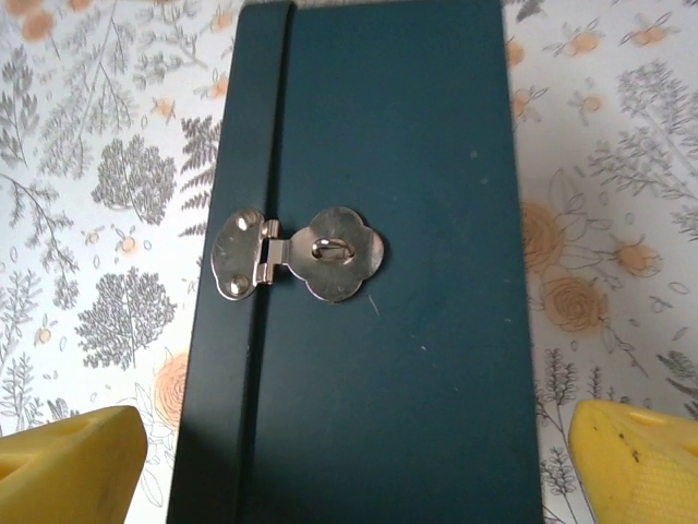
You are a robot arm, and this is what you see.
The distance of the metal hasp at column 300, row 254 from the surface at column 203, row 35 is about 275 millimetres.
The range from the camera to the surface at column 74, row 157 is 289 millimetres.
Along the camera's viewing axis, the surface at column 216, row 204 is 108 millimetres out.
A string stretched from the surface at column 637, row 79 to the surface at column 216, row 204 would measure 247 millimetres.
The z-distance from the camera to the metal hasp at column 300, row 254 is 99 millimetres.
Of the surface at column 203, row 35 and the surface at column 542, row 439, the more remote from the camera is the surface at column 203, row 35.
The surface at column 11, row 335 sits 256 millimetres from the camera.
